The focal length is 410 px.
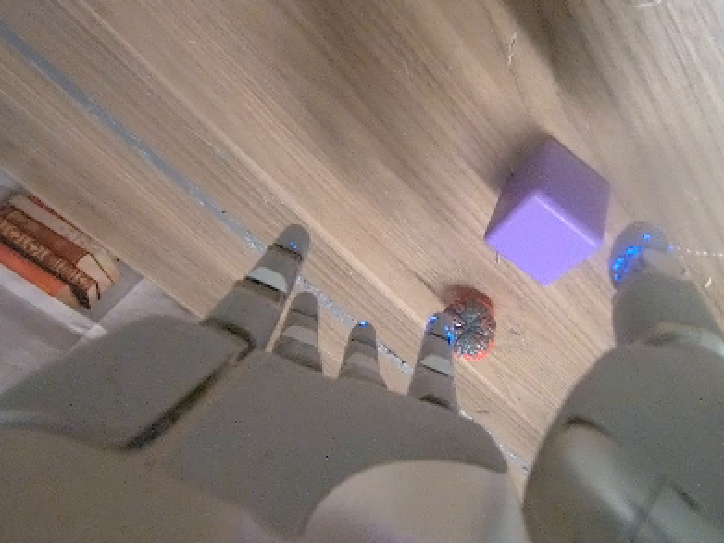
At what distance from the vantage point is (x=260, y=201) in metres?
0.338

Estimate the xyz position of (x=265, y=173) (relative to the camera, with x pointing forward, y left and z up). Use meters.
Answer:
(0.312, 0.066, 0.065)

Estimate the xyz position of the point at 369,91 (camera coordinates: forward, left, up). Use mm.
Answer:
(222, -6, 87)

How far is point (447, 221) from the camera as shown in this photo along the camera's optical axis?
258 millimetres

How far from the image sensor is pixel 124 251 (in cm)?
53.7

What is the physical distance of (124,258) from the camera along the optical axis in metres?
0.555

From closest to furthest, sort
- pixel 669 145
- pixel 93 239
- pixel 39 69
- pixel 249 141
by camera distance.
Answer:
pixel 669 145, pixel 249 141, pixel 39 69, pixel 93 239

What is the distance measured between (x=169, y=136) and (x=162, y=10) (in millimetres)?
95

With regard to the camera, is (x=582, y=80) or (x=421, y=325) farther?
(x=421, y=325)

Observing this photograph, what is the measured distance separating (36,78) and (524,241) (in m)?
0.389

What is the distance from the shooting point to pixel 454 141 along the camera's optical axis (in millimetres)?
216

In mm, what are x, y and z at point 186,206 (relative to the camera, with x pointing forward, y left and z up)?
(397, 151, 53)

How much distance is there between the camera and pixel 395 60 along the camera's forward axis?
0.665ft

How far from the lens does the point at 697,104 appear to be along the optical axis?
14.9 centimetres

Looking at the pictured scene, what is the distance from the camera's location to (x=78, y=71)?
332 mm

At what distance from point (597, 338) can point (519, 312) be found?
55mm

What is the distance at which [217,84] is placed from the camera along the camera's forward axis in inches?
10.79

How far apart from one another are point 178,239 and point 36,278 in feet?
0.655

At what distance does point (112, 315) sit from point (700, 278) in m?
0.594

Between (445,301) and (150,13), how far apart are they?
247mm

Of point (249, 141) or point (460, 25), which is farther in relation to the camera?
point (249, 141)

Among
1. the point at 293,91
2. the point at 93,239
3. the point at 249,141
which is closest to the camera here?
the point at 293,91

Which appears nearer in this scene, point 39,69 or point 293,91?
point 293,91
